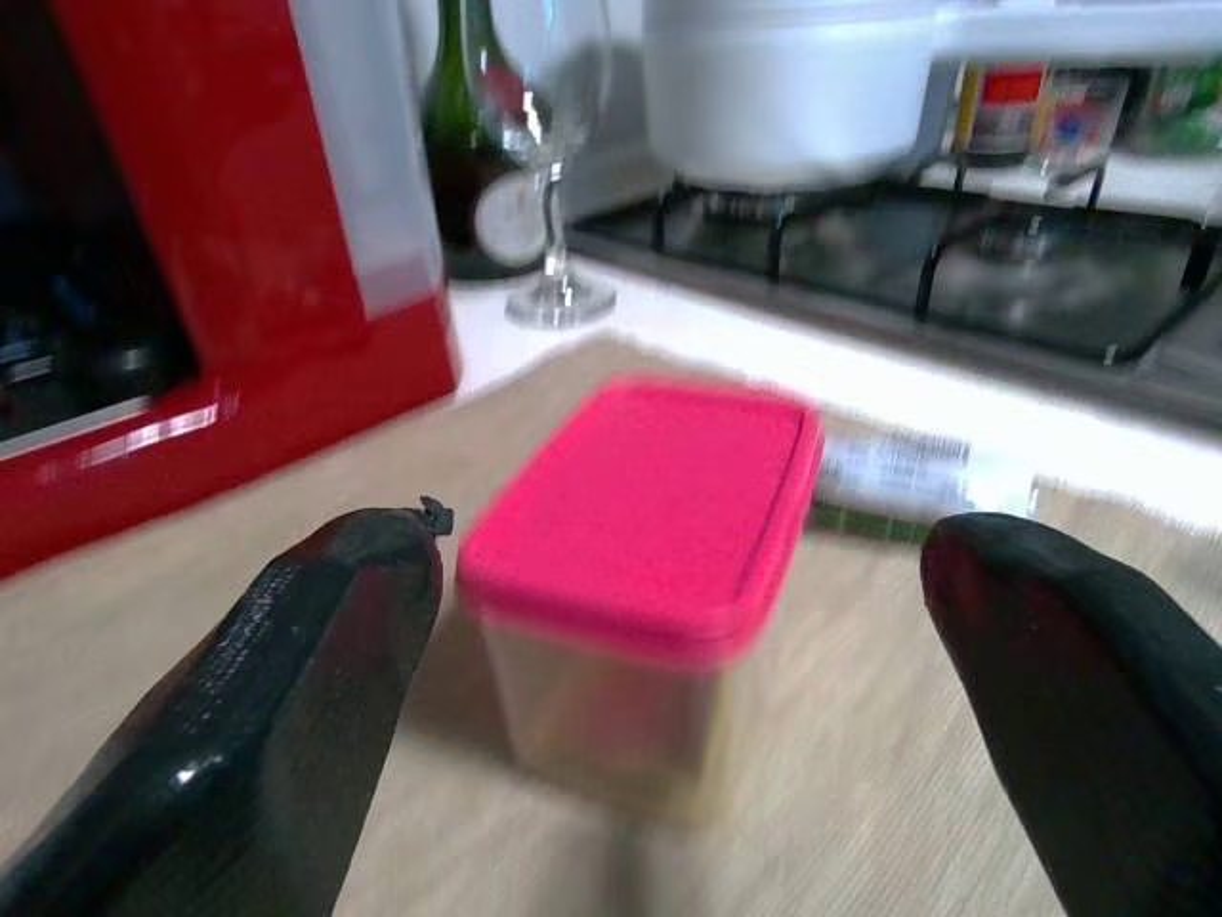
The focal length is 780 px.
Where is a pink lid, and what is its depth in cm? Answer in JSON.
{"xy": [642, 539], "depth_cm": 16.2}
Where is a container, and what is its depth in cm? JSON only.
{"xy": [621, 574], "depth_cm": 15.3}
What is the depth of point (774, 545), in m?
0.158
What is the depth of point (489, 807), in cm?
18.0
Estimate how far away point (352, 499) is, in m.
0.301
